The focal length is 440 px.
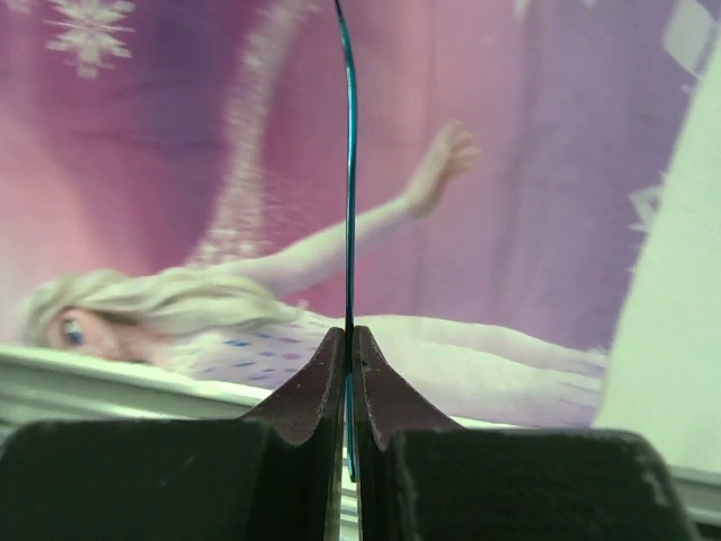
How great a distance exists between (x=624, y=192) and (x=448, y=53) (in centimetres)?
9.9

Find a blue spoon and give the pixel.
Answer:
(350,168)

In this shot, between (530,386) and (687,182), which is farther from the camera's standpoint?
(530,386)

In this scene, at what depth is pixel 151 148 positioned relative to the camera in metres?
0.228

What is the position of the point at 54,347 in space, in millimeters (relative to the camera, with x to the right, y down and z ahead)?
(-220, 53, 315)

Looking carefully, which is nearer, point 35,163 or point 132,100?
point 132,100

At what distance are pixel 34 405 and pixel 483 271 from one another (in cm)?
36.6

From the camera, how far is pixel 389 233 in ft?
0.747

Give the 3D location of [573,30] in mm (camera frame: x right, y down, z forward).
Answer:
(85, -97, 174)

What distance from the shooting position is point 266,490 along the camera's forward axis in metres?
0.033

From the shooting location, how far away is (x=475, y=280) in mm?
228

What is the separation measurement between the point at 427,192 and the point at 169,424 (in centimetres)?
19.3

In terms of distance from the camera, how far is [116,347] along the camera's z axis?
0.298 metres

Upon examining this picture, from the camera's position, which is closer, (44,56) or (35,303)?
(44,56)

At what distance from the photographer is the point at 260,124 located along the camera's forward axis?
0.214 meters

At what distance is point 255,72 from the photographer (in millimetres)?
203

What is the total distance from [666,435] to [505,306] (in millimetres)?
123

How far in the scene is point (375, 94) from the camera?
0.653 ft
